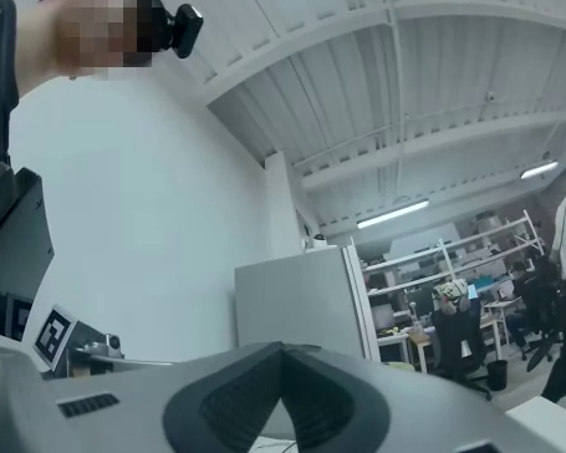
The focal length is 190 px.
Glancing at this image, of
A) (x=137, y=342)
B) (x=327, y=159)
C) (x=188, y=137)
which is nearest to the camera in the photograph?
(x=137, y=342)

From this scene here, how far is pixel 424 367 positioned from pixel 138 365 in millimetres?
2419

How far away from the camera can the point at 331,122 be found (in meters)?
1.80

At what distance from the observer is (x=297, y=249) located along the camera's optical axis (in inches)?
58.04

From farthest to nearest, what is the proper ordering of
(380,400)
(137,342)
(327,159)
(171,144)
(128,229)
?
(327,159) > (171,144) > (128,229) > (137,342) > (380,400)

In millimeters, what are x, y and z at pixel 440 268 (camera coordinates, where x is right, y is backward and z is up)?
(2601, -2496, -616)

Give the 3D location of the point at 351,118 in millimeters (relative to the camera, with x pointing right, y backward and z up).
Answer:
(694, -1760, 1114)

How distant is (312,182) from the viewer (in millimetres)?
2391

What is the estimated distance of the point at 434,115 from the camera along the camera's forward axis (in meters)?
1.65

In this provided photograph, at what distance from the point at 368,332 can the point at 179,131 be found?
1.38 meters

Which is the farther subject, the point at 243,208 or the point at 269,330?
the point at 243,208

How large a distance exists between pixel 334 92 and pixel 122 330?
83.13 inches

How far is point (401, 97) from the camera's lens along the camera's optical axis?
128.7 cm

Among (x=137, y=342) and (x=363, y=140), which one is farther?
(x=363, y=140)

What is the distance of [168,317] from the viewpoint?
22.75 inches

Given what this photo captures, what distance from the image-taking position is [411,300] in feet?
7.14

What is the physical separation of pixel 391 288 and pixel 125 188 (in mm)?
3380

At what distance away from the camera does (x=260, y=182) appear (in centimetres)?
181.0

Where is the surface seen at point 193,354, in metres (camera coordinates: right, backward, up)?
(-0.360, -0.598, -0.500)

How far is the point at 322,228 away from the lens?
3740 millimetres

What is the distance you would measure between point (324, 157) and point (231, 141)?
1151 millimetres

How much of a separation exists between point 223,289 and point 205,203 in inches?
18.97
